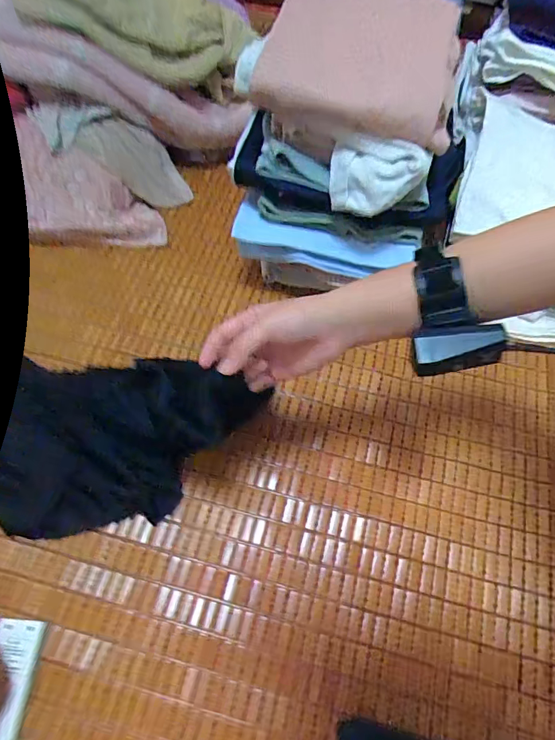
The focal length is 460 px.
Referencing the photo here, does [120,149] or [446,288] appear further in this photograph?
[120,149]

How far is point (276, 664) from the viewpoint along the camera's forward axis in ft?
1.57

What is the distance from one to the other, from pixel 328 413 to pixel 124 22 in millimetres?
640

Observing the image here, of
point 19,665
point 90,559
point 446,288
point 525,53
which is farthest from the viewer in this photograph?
point 525,53

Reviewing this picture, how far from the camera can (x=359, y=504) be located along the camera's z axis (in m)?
0.55

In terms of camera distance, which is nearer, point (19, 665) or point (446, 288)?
point (446, 288)

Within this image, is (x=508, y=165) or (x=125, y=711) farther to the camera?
(x=508, y=165)

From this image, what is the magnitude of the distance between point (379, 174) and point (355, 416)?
295 millimetres

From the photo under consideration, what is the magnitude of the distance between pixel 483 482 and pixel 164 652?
41.4 centimetres

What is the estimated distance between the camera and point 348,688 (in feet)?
1.54

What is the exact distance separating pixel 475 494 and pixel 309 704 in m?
0.30

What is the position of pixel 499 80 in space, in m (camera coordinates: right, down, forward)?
(0.340, -0.445, 0.704)

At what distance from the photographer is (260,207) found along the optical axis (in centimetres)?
59.0

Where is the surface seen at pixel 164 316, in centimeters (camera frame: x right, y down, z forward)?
(-16.3, -7.7, 66.4)

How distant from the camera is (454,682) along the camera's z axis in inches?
18.47

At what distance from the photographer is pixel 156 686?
0.47 m

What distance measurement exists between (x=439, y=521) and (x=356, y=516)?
0.10 m

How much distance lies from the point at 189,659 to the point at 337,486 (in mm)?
245

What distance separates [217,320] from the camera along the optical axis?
0.67m

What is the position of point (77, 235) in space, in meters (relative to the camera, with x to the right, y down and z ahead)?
(-0.304, -0.204, 0.696)

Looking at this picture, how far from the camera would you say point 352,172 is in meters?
0.52

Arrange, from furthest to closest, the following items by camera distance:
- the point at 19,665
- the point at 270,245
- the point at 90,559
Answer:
the point at 270,245
the point at 90,559
the point at 19,665

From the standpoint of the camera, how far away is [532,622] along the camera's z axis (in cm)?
49.5
